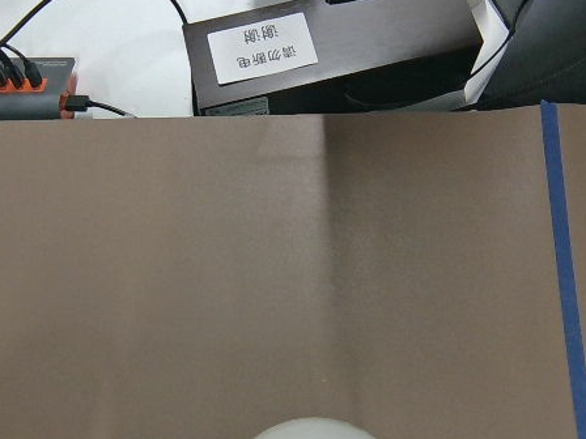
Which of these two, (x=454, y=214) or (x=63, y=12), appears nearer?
(x=454, y=214)

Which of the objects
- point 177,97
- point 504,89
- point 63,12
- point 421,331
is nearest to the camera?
point 421,331

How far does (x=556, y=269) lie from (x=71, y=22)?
0.481 metres

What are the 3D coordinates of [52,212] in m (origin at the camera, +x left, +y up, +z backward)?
(0.160, 0.005, -0.401)

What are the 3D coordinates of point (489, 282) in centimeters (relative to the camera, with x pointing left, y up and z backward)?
(-12.1, -3.9, -37.5)

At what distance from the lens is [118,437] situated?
35.2 centimetres

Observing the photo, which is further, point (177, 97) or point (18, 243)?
point (177, 97)

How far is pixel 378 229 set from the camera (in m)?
0.389

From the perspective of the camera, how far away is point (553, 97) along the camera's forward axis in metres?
0.489

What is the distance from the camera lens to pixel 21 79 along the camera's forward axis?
0.517m

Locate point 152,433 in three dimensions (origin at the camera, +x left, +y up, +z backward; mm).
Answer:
(82, -125, -351)

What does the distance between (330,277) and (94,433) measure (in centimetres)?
16.8

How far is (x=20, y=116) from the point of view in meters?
0.516

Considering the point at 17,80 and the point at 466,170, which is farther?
the point at 17,80

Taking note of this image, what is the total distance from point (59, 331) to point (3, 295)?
1.80 inches

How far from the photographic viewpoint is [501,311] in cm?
36.9

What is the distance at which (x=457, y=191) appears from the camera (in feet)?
1.298

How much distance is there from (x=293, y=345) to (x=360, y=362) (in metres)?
0.041

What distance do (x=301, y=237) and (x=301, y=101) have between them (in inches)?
5.64

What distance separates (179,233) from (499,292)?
0.204 m

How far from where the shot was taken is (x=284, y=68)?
47.3cm

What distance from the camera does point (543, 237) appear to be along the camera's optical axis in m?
0.384

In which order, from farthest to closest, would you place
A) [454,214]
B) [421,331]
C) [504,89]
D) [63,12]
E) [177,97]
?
[63,12], [177,97], [504,89], [454,214], [421,331]
